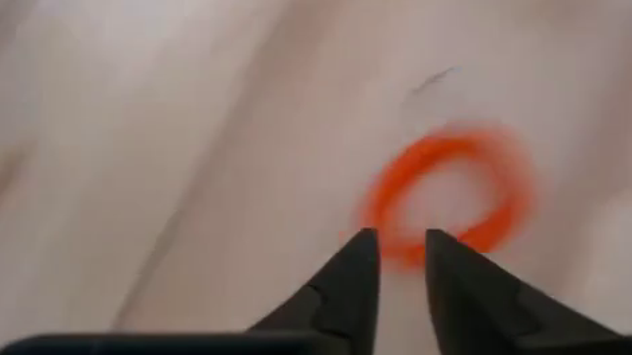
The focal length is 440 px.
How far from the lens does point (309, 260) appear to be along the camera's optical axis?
15.8cm

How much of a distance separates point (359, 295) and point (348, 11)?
5.37 inches

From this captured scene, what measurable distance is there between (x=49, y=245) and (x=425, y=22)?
172 mm

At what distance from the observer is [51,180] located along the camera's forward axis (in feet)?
0.620

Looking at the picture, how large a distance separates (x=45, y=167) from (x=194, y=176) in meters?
0.066

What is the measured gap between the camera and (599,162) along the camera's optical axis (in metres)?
0.141

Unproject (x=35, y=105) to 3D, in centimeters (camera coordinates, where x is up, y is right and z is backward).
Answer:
(3.1, -11.9, -19.9)

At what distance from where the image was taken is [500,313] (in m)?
0.061

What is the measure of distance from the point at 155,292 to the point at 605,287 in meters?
0.158

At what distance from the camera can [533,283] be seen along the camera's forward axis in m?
0.138

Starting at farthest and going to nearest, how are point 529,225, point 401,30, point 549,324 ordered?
1. point 401,30
2. point 529,225
3. point 549,324

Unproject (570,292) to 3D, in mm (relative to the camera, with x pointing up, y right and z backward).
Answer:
(-38, 84, -135)

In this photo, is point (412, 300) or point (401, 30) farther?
point (401, 30)

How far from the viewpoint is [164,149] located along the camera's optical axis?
18.0 cm

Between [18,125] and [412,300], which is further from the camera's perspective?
[18,125]

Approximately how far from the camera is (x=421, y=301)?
146 millimetres

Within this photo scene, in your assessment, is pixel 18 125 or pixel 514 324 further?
pixel 18 125

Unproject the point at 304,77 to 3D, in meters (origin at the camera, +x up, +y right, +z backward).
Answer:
(0.040, -0.004, -0.174)

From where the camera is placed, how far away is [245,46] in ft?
0.600

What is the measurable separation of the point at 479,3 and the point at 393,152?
0.226 feet

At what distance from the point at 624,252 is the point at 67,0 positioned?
25.0 centimetres

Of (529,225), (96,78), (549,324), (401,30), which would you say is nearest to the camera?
(549,324)

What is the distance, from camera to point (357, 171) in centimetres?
16.1
